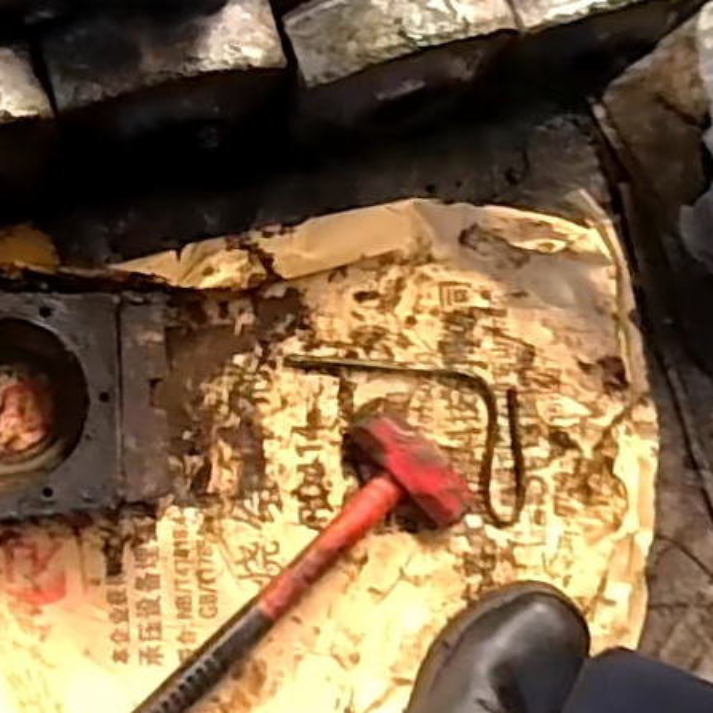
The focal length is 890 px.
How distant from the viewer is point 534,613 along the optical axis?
0.727 metres

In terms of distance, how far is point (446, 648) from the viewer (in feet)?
2.412

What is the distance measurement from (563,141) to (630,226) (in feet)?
0.313

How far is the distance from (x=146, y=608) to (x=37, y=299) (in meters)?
0.256

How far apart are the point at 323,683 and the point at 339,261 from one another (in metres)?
0.328

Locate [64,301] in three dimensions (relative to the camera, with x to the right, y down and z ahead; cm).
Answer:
(-21.4, -4.1, 63.8)

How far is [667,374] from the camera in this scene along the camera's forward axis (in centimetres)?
81.1

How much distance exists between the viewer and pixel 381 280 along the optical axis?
2.483ft

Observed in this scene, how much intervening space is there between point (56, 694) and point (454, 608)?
12.29 inches

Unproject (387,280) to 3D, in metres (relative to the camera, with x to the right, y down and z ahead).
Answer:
(0.025, -0.066, 0.758)

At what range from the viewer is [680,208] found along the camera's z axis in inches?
31.34

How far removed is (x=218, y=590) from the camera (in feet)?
2.365

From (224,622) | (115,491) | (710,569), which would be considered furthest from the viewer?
(710,569)

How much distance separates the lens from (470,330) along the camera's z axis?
762mm

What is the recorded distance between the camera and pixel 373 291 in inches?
29.78

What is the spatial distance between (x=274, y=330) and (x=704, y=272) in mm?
382

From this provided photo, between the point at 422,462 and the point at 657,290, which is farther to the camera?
the point at 657,290

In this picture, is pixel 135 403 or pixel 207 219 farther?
pixel 207 219

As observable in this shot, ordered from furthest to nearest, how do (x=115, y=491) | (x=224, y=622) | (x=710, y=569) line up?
(x=710, y=569), (x=224, y=622), (x=115, y=491)

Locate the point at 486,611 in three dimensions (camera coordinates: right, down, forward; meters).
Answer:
(0.099, 0.195, 0.739)

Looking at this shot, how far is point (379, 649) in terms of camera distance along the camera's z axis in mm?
739

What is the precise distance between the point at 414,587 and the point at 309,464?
0.421ft

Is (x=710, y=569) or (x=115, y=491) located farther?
(x=710, y=569)
